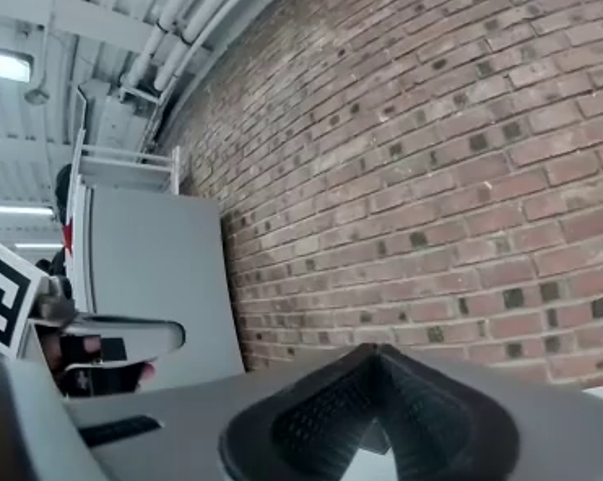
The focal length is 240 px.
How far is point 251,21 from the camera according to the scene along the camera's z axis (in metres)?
1.178

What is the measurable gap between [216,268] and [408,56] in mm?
1013

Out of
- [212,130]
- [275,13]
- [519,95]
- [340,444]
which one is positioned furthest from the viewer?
[212,130]

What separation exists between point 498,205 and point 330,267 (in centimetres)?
48.5

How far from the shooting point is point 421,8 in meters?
0.479

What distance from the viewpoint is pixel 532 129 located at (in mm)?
328

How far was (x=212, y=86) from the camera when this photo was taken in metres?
1.433

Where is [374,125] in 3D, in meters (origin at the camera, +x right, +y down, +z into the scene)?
(0.188, -0.316, 0.610)

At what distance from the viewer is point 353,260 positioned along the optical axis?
26.44 inches

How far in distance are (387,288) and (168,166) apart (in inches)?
62.97

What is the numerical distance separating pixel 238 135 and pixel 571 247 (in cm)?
128.1

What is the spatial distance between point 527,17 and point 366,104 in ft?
1.626

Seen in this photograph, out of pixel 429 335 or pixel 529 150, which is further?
pixel 429 335

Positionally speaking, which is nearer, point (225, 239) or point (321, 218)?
point (321, 218)

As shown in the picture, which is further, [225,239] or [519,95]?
[225,239]

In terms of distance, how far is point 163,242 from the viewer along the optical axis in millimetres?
908

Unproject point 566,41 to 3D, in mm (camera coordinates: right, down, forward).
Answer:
(542, -451, 231)

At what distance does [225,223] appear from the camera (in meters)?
1.201

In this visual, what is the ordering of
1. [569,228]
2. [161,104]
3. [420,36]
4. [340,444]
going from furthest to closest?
[161,104]
[420,36]
[569,228]
[340,444]

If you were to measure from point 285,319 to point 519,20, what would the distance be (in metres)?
1.151

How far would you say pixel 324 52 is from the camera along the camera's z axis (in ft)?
2.454

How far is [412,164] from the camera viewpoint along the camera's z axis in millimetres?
536

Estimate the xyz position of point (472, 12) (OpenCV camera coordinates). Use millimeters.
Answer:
(395, -604, 380)
